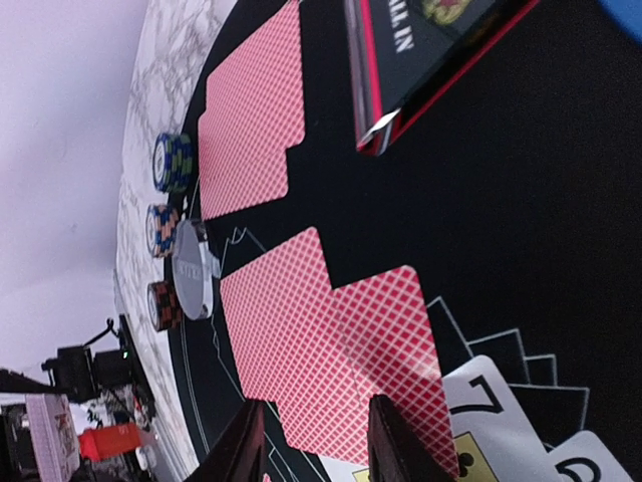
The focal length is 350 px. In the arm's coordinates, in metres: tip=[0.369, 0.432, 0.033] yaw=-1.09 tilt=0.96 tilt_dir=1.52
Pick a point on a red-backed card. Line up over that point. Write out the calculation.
Red-backed card: at (382, 313)
Where the gripper would land: (355, 396)
Gap right in the image ≈ 0.011 m
Gap up in the image ≈ 0.029 m
Image right, in the arm's axes = (cos(yaw), sin(yaw)) = (cos(-1.09), sin(-1.09)) = (0.462, -0.887)
Image up, in the arm's axes = (-sin(yaw), cos(yaw)) = (0.887, 0.462)
Move = gap right * image right + gap up * image up = 0.011 * (0.462, -0.887) + 0.029 * (0.887, 0.462) = (0.031, 0.004) m
Target = tip + move = (0.369, 0.432) + (0.031, 0.004) = (0.400, 0.436) m
Distance to move = sqrt(0.031^2 + 0.004^2) = 0.031 m
Lined up to begin with (within 0.02 m)? 0.031 >= 0.02, so no
